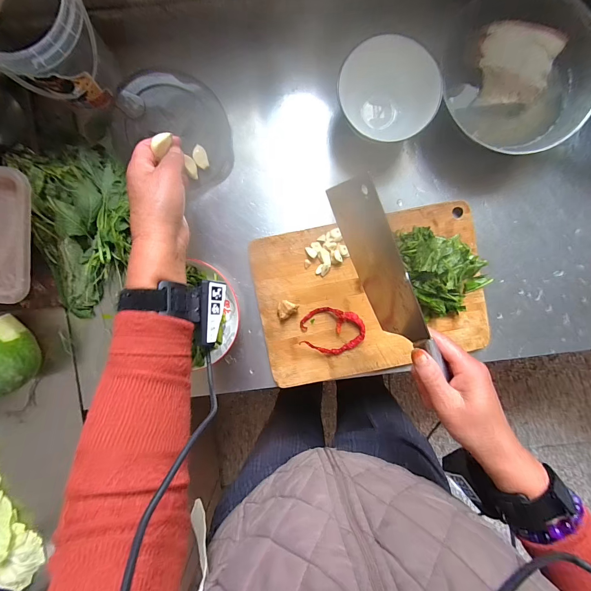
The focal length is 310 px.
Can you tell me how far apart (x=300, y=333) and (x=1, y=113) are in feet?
1.61

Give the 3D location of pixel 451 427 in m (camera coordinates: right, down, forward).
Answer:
(0.147, 0.124, 0.291)

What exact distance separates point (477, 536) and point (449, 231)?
1.182 feet

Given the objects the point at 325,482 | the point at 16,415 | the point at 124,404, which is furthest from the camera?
the point at 16,415

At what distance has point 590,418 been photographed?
1340mm

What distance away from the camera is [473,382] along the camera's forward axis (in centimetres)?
29.3

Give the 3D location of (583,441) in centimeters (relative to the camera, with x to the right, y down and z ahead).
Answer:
(125.9, 63.8, 134.5)

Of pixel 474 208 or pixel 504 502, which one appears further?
pixel 474 208

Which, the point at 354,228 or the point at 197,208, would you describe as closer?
the point at 354,228

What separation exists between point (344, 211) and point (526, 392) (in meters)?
1.48

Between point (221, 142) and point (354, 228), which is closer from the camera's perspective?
point (354, 228)

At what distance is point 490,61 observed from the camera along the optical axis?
388 millimetres

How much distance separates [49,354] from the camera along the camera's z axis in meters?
0.46

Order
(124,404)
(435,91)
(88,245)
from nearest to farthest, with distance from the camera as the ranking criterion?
(124,404) < (435,91) < (88,245)

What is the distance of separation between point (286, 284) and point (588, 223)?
0.46 meters

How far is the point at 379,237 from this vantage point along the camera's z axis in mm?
294

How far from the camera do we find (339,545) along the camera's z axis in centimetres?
20.1

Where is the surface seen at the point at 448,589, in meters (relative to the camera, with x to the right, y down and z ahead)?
(0.084, 0.162, 0.170)

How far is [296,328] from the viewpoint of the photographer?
0.44m

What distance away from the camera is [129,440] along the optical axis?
235mm

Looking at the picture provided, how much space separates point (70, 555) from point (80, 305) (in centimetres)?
33.0

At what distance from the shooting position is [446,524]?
0.730 ft

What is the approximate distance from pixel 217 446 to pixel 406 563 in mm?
1276
